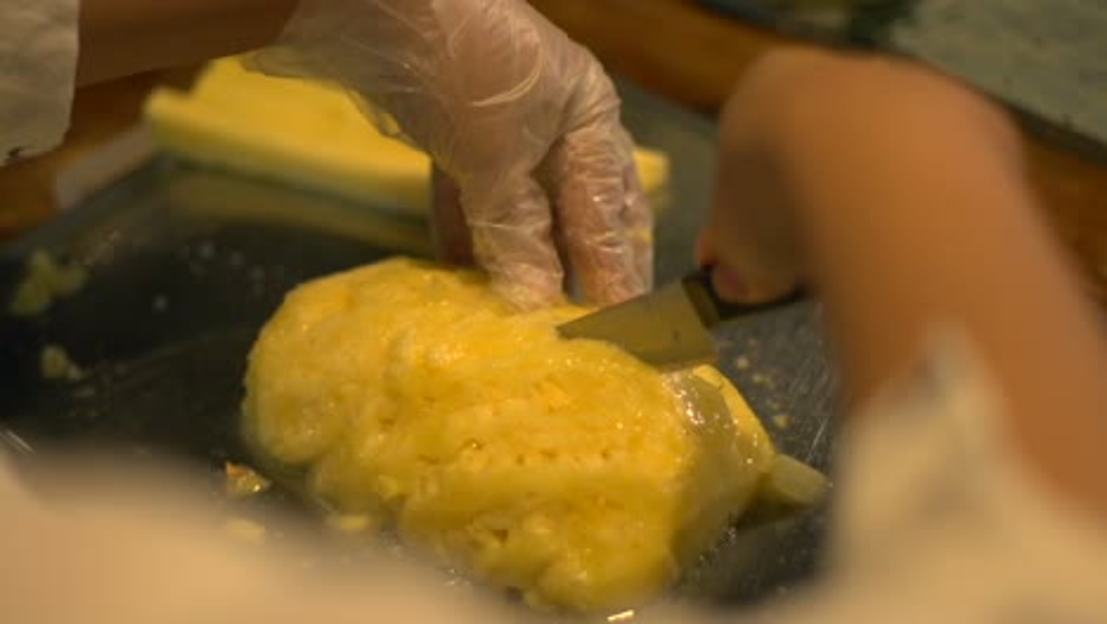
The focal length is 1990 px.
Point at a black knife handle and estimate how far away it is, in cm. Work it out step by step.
Location: (727, 308)
Endpoints: (684, 289), (800, 299)
Size in pixels = √((800 - 684)² + (299 - 289)²) = 116 px
Actual size ≈ 3.1 cm
Depth = focal length × actual size / size in pixels = 1990 × 3.1 / 116 = 53.2 cm
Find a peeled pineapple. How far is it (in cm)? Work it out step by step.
Location: (500, 436)
Endpoints: (254, 351), (741, 511)
Size in pixels = √((741 - 254)² + (511 - 351)²) = 513 px
Actual size ≈ 15.2 cm
Depth = focal length × actual size / size in pixels = 1990 × 15.2 / 513 = 59.0 cm
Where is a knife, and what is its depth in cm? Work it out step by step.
Location: (668, 322)
Endpoints: (564, 336), (803, 294)
Size in pixels = √((803 - 564)² + (336 - 294)²) = 243 px
Actual size ≈ 7.0 cm
Depth = focal length × actual size / size in pixels = 1990 × 7.0 / 243 = 57.3 cm
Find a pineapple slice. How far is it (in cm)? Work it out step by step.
Location: (306, 138)
Endpoints: (145, 109), (661, 204)
Size in pixels = √((661 - 145)² + (204 - 109)²) = 525 px
Actual size ≈ 19.7 cm
Depth = focal length × actual size / size in pixels = 1990 × 19.7 / 525 = 74.7 cm
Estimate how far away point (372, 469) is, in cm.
59.5
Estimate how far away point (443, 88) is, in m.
0.61
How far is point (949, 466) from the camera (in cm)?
35.5
